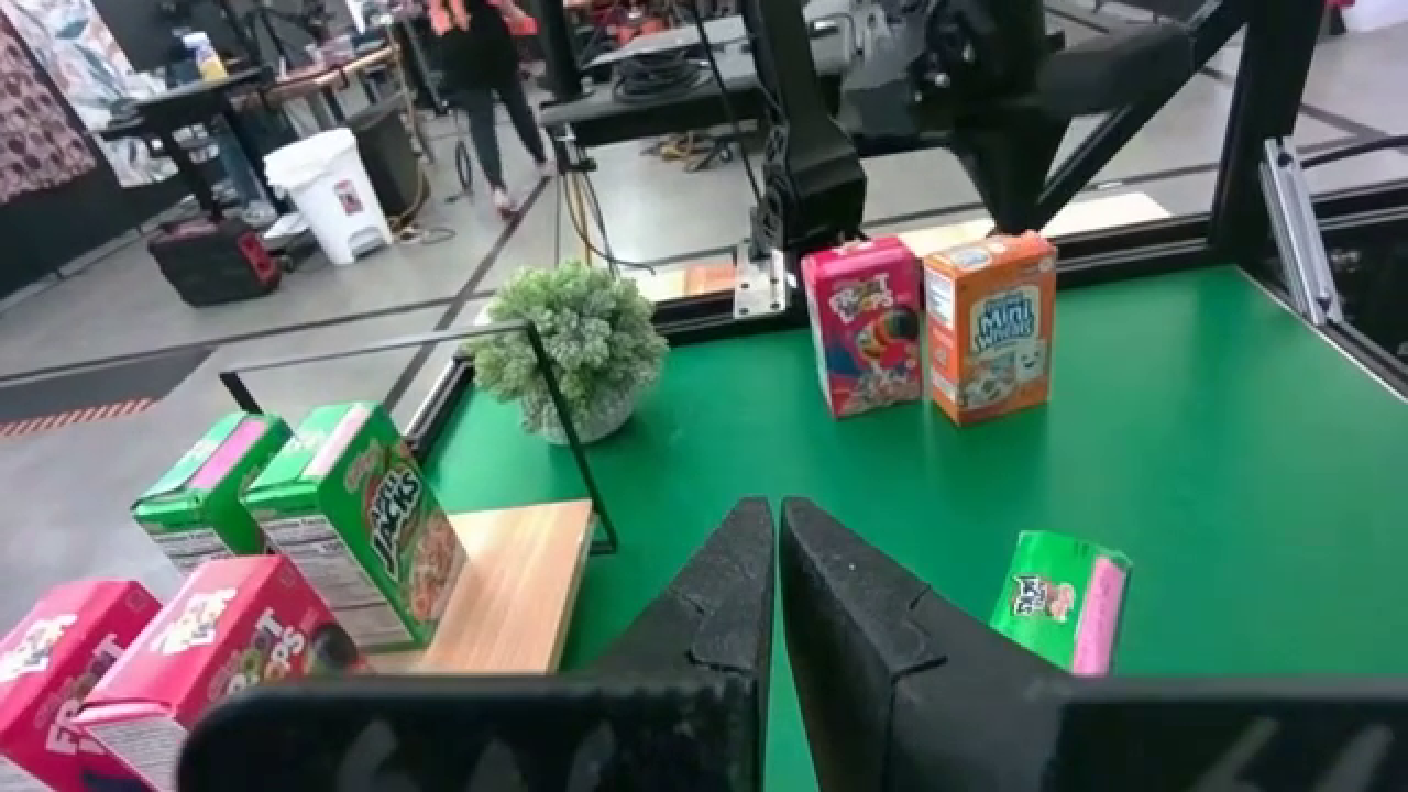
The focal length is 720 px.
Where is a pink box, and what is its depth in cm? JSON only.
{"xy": [863, 273], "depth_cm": 48.7}
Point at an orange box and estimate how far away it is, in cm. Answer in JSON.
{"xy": [991, 278], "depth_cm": 45.4}
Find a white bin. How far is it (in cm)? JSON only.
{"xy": [315, 168], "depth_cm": 339.1}
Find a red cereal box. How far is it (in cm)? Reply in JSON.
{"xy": [247, 630], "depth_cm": 26.8}
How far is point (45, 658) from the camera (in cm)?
26.6
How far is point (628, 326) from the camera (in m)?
0.538
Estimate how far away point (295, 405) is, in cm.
255.2
